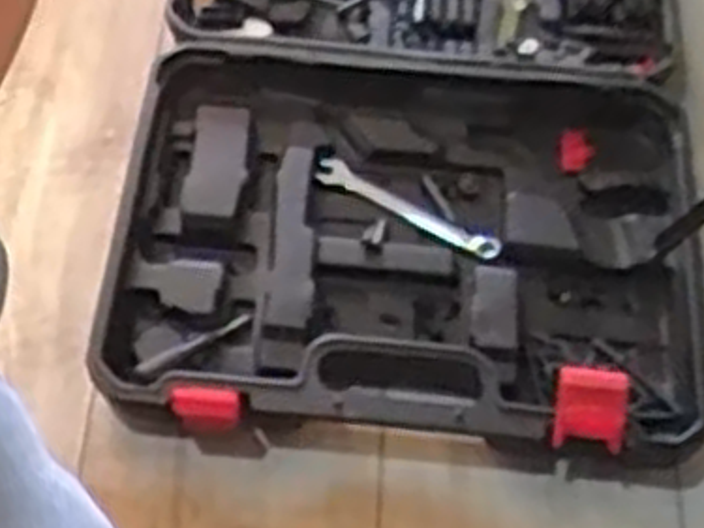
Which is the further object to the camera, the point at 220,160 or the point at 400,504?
the point at 220,160

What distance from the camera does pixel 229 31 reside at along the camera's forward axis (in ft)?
3.438

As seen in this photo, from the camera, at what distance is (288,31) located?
1073 mm

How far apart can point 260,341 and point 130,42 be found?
0.291m

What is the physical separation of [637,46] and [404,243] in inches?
10.06

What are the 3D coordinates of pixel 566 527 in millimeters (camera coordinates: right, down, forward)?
(137, 169, 865)

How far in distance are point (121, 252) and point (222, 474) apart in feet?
0.568

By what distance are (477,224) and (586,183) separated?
0.296 ft

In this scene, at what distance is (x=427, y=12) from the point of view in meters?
1.066

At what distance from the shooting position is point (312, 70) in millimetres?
1032

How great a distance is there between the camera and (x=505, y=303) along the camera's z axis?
916 millimetres

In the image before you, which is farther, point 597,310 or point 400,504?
point 597,310

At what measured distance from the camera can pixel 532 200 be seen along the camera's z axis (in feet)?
3.209

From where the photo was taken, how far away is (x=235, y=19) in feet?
3.494

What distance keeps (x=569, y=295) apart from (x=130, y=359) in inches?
12.20

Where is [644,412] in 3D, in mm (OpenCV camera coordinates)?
(192, 98, 888)

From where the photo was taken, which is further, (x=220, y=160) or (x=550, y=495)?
(x=220, y=160)

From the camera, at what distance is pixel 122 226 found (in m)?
0.943

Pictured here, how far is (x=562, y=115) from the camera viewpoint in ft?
3.333

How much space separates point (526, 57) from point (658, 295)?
0.220 metres

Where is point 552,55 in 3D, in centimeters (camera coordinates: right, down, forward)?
(15.6, -16.3, 105.0)
